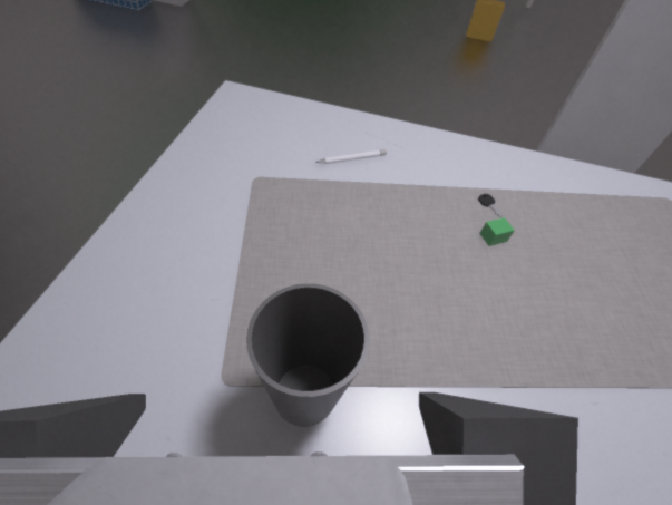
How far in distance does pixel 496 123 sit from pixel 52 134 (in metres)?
2.068

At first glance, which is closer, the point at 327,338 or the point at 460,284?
the point at 327,338

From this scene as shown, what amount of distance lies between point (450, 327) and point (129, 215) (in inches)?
14.34

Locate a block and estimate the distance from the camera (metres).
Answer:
[496, 232], 0.438 metres

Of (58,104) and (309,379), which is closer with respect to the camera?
(309,379)

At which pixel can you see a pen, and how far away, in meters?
(352, 156), 0.524 meters

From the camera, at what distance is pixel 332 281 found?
0.407 m

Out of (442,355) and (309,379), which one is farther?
(442,355)

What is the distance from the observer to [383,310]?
391 mm

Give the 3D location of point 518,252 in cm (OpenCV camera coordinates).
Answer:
(21.2, 0.0, 45.2)

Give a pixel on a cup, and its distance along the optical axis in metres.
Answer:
(307, 349), 0.327 metres

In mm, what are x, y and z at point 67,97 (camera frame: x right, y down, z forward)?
(-1249, -721, 1860)

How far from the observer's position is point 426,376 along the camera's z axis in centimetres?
35.3

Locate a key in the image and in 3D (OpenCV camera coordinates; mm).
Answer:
(489, 203), at (194, -61, 493)

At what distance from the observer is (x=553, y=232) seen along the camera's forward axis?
0.476 meters

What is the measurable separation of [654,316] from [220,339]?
0.448 meters

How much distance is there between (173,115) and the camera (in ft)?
6.052

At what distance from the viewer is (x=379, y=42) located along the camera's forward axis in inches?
97.06

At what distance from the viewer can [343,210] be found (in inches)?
18.50

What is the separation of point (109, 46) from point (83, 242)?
139.4 cm

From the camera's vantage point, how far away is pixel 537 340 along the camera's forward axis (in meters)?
0.384
